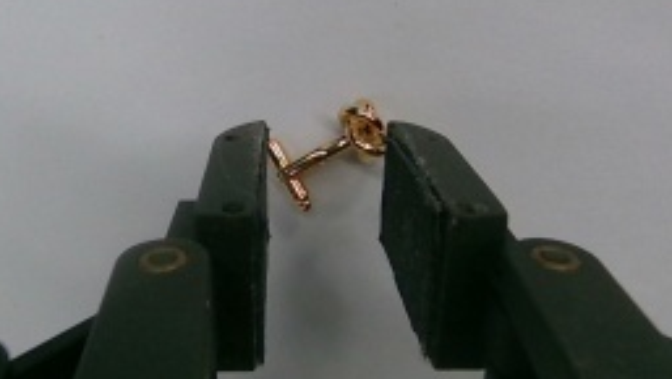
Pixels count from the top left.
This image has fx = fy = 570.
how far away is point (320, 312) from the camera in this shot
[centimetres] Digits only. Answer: 12.4
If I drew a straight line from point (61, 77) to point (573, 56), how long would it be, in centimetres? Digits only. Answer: 11.5
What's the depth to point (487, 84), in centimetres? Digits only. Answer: 12.7
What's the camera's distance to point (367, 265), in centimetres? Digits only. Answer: 12.5
